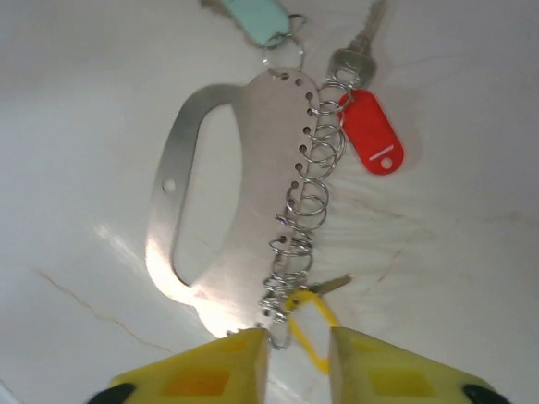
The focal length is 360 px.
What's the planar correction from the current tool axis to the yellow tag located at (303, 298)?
You'd move 0.1 in to the right and 2.1 in down.
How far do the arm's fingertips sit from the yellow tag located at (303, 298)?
It's 4.0 in.
